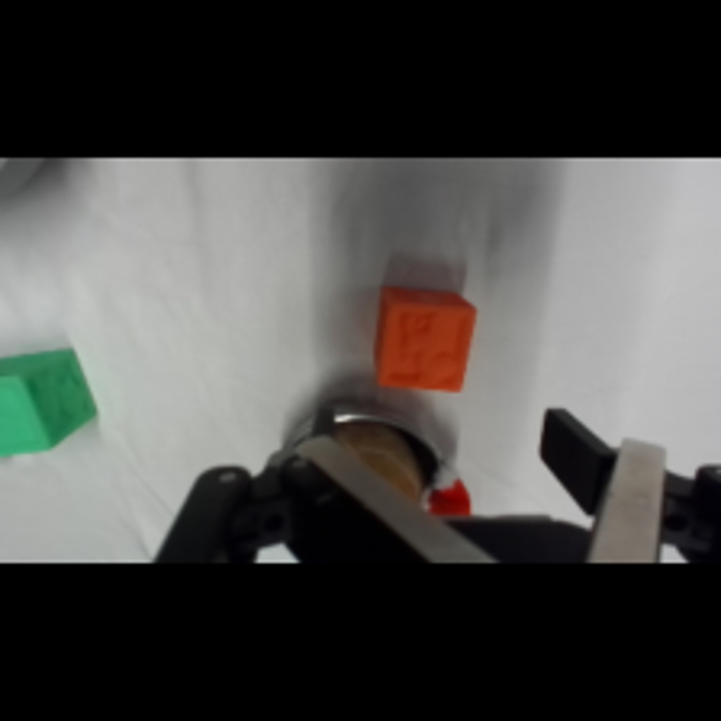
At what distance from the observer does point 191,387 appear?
294 millimetres

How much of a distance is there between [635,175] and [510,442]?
0.205 metres

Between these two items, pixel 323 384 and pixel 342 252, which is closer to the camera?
pixel 342 252

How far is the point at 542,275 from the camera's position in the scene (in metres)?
0.272

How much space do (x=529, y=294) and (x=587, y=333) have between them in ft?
0.181

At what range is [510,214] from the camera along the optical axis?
0.849 feet

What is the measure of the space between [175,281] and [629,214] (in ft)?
1.019

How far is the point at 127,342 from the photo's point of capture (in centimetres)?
28.2

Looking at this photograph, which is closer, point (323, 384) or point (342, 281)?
point (342, 281)

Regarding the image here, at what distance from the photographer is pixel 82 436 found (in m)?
0.306

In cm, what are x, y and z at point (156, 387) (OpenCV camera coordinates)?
(-15.5, 1.7, 29.4)

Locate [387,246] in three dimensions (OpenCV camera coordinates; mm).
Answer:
(18, -81, 264)

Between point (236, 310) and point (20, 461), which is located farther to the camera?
point (20, 461)

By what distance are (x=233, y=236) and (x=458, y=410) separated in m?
0.207

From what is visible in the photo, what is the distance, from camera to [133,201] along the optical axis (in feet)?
0.825

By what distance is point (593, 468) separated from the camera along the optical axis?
0.380ft

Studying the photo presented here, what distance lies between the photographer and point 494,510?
33.8 centimetres

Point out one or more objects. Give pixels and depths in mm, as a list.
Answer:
- green cube (40, 403): 250 mm
- wooden toy (378, 452): 248 mm
- red cube (426, 336): 223 mm
